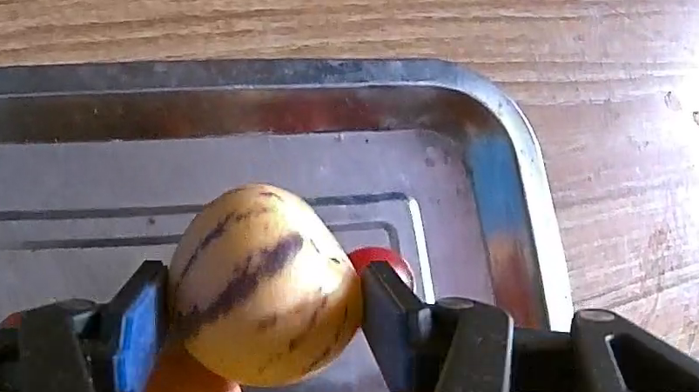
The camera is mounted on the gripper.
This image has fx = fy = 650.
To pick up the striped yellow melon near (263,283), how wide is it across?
4.2 centimeters
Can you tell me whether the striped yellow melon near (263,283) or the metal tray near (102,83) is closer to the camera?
The striped yellow melon
